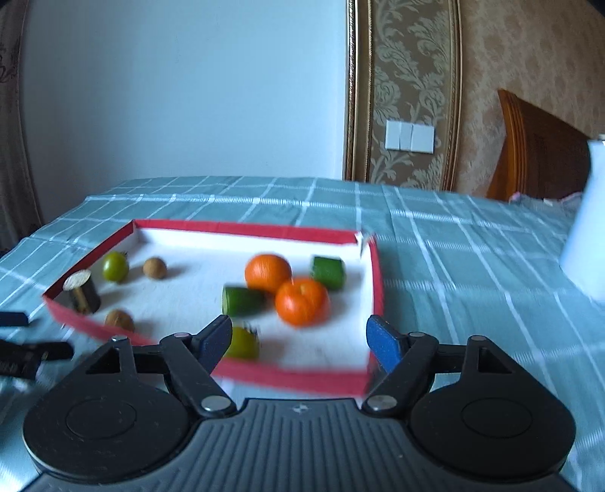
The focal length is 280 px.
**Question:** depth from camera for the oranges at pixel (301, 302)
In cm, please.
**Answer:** 21.7cm

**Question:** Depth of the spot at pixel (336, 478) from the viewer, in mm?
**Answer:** 36mm

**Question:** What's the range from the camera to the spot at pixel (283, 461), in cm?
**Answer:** 4.0cm

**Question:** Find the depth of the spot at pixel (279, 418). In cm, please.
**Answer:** 5.1cm

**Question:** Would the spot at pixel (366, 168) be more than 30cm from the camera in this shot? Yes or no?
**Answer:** Yes

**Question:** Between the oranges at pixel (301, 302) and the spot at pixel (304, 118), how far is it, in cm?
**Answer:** 73.5cm

